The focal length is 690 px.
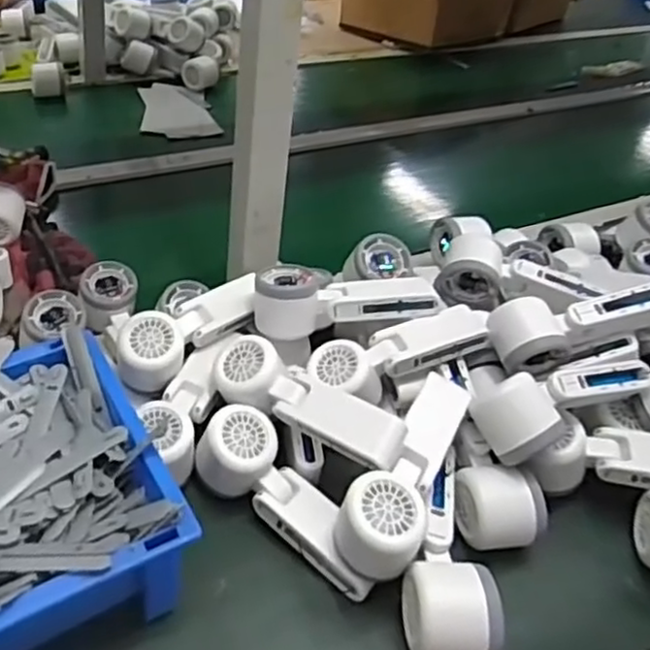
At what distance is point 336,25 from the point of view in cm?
161.2

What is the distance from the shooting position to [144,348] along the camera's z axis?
58.8 centimetres

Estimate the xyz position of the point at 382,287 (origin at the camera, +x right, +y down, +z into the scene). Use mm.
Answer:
(52, -39, 657)

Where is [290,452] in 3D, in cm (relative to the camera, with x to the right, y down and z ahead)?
(-3.1, 9.7, 58.6)

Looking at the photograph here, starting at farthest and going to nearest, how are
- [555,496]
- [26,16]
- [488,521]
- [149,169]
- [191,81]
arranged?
[26,16] → [191,81] → [149,169] → [555,496] → [488,521]

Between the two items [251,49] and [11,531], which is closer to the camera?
[11,531]

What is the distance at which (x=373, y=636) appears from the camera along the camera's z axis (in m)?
0.528

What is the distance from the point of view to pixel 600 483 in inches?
25.01

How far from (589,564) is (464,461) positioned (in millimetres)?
116

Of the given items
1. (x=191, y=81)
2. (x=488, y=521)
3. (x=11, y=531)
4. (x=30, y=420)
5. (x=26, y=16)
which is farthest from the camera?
(x=26, y=16)

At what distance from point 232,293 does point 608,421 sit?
0.351m

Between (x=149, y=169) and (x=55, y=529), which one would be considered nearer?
(x=55, y=529)

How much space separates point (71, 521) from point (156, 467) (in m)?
0.064

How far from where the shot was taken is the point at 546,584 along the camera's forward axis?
585 millimetres

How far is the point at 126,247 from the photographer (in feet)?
4.646

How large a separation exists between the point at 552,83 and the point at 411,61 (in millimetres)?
321

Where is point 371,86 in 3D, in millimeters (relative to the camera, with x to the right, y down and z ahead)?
(109, -571, 1577)

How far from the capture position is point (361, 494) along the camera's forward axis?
1.698 feet

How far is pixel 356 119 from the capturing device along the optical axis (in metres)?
1.672

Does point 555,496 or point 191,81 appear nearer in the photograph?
point 555,496

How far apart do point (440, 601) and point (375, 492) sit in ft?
0.247

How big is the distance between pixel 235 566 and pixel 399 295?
10.29 inches

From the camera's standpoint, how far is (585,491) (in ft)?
2.090
